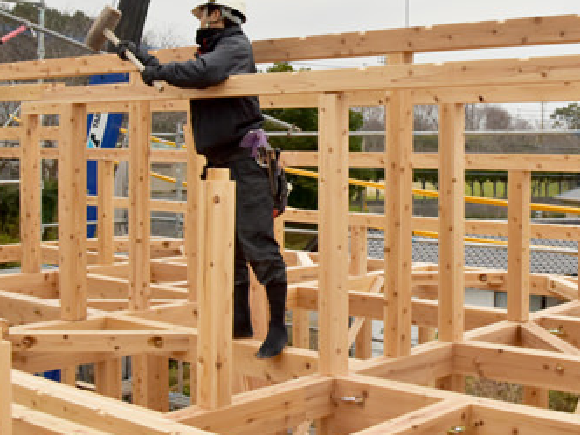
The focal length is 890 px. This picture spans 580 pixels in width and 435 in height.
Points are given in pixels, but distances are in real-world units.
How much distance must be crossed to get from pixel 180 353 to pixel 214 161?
1.12 metres

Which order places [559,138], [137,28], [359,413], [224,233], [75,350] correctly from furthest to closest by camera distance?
[559,138], [137,28], [75,350], [359,413], [224,233]

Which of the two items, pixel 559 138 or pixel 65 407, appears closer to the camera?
pixel 65 407

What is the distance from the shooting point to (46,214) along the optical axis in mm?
20753

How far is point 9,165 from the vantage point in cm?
2430

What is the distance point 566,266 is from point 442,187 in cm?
1168

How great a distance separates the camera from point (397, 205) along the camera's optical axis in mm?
4237

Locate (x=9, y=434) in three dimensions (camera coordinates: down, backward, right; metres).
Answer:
(0.67, -2.90, -0.87)

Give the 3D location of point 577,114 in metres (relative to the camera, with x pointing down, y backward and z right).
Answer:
(-2.10, -17.95, 5.89)

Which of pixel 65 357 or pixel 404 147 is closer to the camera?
pixel 404 147

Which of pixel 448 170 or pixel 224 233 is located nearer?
pixel 224 233

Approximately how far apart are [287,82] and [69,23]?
24564mm

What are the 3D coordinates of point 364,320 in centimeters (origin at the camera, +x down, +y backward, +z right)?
(82, -722, 60)

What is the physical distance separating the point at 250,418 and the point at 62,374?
16.6ft

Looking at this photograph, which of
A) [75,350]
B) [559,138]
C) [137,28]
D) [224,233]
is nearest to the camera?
[224,233]

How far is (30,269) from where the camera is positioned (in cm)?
696

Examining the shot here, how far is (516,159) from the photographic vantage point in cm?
563

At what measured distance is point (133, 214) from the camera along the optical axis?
17.2 ft

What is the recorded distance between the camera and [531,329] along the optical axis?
16.8 ft

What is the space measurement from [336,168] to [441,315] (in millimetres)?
1143

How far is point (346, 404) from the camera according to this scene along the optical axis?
12.8 feet

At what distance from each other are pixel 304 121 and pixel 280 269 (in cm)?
1667

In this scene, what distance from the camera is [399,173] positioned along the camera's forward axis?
4238 mm
